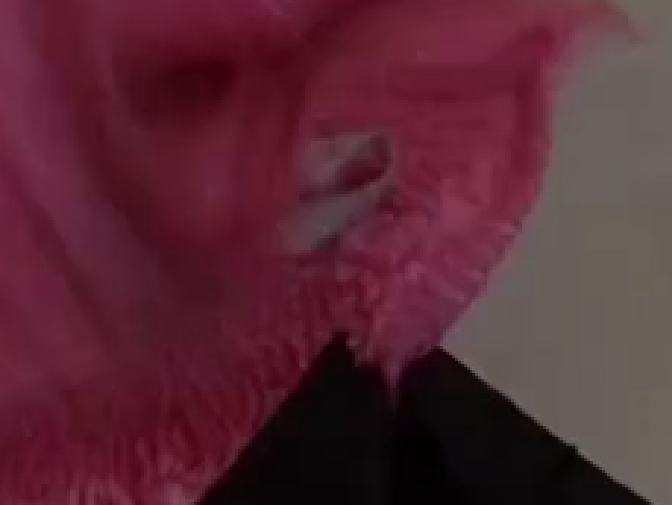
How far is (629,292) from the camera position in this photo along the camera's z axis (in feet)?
0.510

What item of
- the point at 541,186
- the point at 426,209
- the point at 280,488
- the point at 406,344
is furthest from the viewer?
the point at 541,186

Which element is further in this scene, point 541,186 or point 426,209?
point 541,186

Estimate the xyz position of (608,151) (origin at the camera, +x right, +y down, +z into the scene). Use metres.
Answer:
(0.044, -0.016, 0.154)

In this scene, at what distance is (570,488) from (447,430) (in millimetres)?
13

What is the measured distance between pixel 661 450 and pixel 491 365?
33 millimetres

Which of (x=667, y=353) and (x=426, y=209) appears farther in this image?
(x=667, y=353)

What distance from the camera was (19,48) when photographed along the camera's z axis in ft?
0.422

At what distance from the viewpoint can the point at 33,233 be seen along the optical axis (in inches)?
5.17

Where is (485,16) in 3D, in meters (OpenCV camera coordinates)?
(0.023, -0.037, 0.147)

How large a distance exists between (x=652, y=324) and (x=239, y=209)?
0.071 m

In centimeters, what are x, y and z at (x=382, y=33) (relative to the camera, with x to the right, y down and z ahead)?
(0.7, -3.3, 14.1)

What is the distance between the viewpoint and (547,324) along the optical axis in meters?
0.153

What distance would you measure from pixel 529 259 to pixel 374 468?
0.085 meters

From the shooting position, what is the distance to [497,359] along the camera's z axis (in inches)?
5.95

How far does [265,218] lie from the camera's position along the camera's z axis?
13.6cm

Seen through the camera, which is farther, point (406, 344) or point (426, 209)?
point (426, 209)

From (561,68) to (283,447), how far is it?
3.83 inches

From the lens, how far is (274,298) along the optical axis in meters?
0.134

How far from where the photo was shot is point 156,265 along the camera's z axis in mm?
135

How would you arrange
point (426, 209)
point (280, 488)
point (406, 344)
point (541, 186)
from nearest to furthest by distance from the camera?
point (280, 488) → point (406, 344) → point (426, 209) → point (541, 186)

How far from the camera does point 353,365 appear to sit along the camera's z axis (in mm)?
95

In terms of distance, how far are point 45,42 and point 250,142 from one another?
0.104 ft
